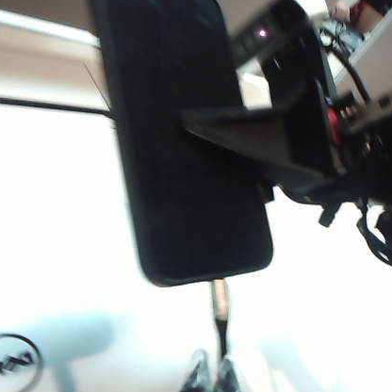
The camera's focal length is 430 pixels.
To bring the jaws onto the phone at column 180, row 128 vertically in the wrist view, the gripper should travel 0.011 m up.
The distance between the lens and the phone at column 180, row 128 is 0.206 m.
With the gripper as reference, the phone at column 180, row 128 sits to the left.
